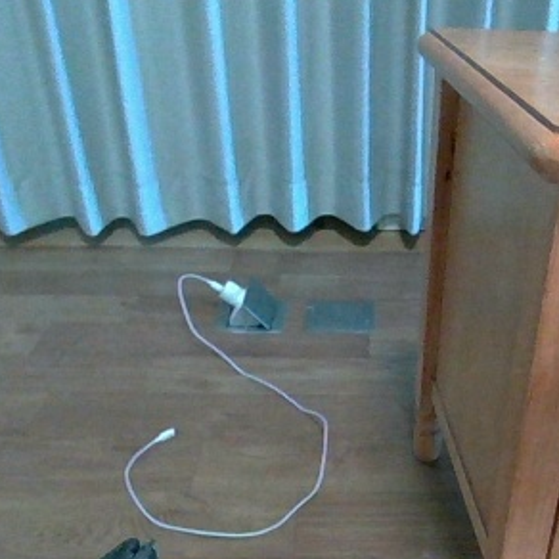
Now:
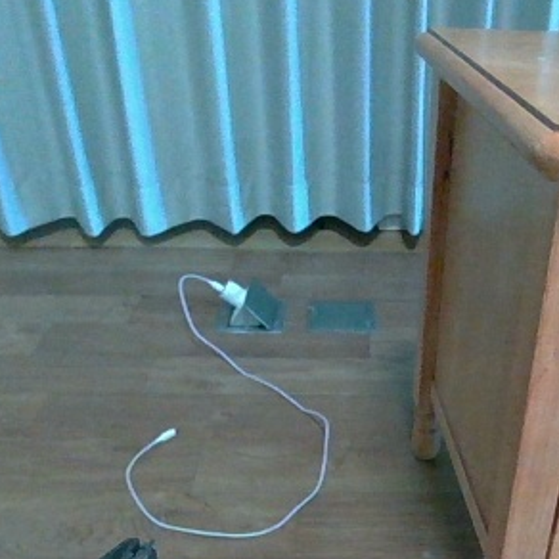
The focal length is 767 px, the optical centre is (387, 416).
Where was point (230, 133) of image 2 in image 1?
[230, 132]
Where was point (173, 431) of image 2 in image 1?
[172, 431]
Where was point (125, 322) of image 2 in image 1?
[124, 322]
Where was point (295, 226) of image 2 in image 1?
[294, 226]
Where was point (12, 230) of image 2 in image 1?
[11, 230]
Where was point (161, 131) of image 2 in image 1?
[161, 130]
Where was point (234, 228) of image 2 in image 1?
[233, 228]
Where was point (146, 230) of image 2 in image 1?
[145, 230]
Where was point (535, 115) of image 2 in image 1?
[535, 117]
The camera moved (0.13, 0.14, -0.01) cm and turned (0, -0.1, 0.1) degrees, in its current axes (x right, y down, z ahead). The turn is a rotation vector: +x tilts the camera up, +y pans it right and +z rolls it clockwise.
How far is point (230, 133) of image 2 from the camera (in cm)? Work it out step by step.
Same point in image 1: (230, 132)
Lens distortion: small
With the camera's turn undone = (230, 132) rotated by (0, 0.1, -0.1) degrees = (231, 132)
Parallax in x = 231 - 230 = 1 px, too small to triangulate
Depth ≈ 152.1 cm
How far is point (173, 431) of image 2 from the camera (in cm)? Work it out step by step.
Same point in image 1: (172, 431)
Lens distortion: small
With the camera's turn undone = (172, 431) rotated by (0, 0.1, -0.1) degrees = (173, 431)
Parallax in x = 173 - 173 = 0 px, too small to triangulate
Depth ≈ 106.2 cm
